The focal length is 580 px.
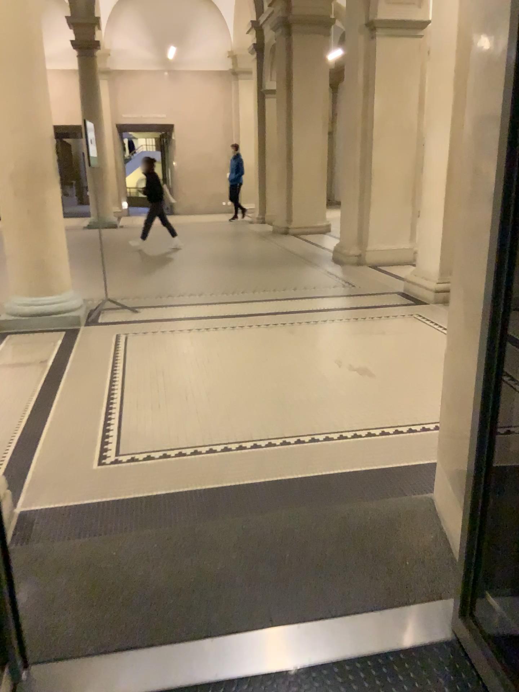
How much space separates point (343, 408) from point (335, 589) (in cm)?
160

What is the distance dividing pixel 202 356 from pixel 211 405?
969mm

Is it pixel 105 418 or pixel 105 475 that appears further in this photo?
pixel 105 418

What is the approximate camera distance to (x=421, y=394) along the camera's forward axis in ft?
12.1

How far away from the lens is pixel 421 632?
1812 mm

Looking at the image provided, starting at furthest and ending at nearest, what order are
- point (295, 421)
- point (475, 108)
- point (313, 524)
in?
1. point (295, 421)
2. point (313, 524)
3. point (475, 108)

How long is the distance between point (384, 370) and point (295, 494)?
5.65 ft

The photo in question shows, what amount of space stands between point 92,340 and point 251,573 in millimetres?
3275

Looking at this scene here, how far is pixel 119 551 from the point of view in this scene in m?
2.22

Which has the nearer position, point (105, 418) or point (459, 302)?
point (459, 302)

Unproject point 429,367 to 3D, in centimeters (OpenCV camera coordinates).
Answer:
(122, 21, 410)

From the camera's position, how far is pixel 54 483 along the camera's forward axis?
2674 mm

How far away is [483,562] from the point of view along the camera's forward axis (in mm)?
1810

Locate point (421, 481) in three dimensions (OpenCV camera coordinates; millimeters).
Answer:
(763, 667, 2701)

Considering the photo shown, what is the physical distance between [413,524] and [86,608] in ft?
4.23

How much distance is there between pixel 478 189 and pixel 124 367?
3.00 meters

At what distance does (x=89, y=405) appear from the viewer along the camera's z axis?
3584mm

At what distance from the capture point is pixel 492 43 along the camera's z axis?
1724mm

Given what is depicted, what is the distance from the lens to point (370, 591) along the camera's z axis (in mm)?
1994

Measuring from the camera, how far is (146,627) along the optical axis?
1.85m

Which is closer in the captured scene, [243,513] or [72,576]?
[72,576]

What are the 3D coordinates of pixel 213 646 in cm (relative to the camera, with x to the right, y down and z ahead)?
(-14, 94, 177)

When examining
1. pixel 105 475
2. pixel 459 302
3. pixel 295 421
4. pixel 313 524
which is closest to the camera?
pixel 459 302
